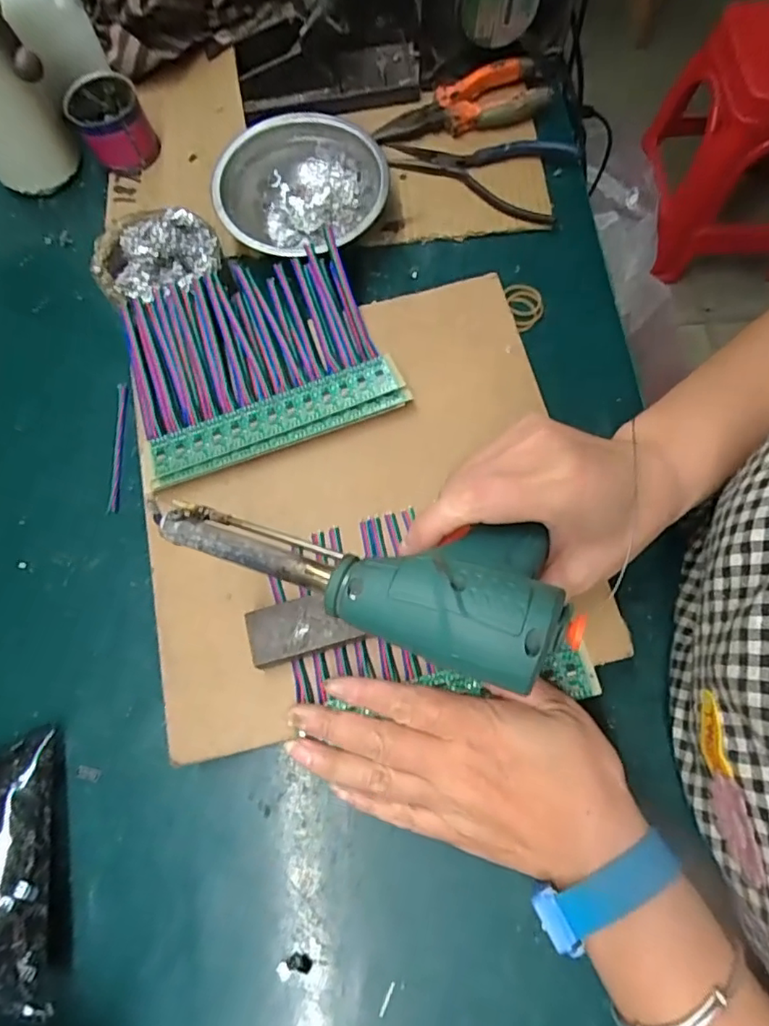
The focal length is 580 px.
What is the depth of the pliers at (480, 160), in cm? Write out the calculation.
Opposite edges: (389, 162), (581, 162)
Real size across the view: about 15.3 cm
Apparent size = 581 - 389 = 192 px
Distance from the camera = focal length * real size / apparent size = 580 * 15.3 / 192 = 46.2 cm
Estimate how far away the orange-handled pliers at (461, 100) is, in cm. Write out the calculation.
Opposite edges: (372, 136), (551, 88)
Real size across the view: about 15.2 cm
Apparent size = sqrt((551 - 372)^2 + (136 - 88)^2) = 185 px
Distance from the camera = focal length * real size / apparent size = 580 * 15.2 / 185 = 47.7 cm
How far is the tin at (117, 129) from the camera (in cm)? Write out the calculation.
Opposite edges: (81, 78), (148, 168)
Real size across the view: about 9.0 cm
Apparent size = sqrt((148 - 81)^2 + (168 - 78)^2) = 112 px
Distance from the camera = focal length * real size / apparent size = 580 * 9.0 / 112 = 46.6 cm
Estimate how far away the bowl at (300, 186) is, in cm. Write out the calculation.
Opposite edges: (211, 184), (390, 183)
Real size across the view: about 13.5 cm
Apparent size = sqrt((390 - 211)^2 + (184 - 183)^2) = 179 px
Distance from the camera = focal length * real size / apparent size = 580 * 13.5 / 179 = 43.7 cm
